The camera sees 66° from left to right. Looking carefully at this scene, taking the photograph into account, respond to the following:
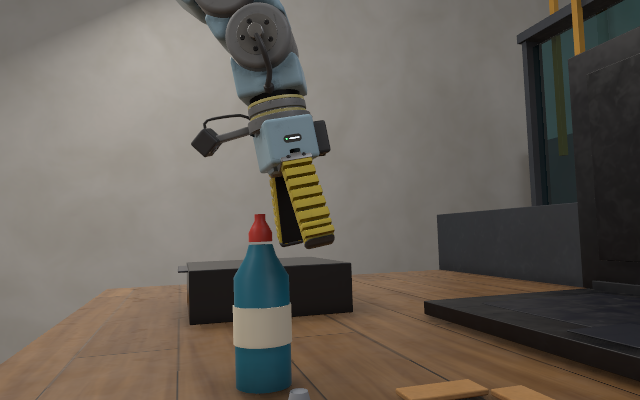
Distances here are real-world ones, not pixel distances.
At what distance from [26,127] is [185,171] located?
2.792ft

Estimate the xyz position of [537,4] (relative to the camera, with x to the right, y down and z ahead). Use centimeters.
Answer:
(160.5, -144.3, 361.0)

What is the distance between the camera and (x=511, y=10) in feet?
11.621

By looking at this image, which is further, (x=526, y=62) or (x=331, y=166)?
(x=331, y=166)

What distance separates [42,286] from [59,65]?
120.1 centimetres

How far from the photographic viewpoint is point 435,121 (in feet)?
10.841

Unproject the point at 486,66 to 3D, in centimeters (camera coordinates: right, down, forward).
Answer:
(117.4, -94.1, 344.8)

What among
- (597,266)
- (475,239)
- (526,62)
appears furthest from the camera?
(526,62)

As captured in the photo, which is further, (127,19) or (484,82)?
(484,82)

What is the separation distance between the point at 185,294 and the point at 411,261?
2046mm

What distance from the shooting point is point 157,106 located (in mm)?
2814

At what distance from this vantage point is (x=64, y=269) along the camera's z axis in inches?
103.17

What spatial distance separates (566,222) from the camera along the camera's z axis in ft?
4.296

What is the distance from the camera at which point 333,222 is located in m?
3.054

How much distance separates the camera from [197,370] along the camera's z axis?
1.956ft

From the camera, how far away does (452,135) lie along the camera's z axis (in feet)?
10.934

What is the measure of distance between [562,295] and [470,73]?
108.94 inches

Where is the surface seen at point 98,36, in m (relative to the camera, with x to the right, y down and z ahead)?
(-1.247, -0.920, 2.754)

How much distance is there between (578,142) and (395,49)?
2398 millimetres

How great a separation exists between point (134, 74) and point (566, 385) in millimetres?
2793

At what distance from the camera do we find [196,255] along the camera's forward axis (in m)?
2.813

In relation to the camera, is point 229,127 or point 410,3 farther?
point 410,3

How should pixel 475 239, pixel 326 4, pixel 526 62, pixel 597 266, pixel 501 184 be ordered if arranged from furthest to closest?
1. pixel 501 184
2. pixel 326 4
3. pixel 526 62
4. pixel 475 239
5. pixel 597 266
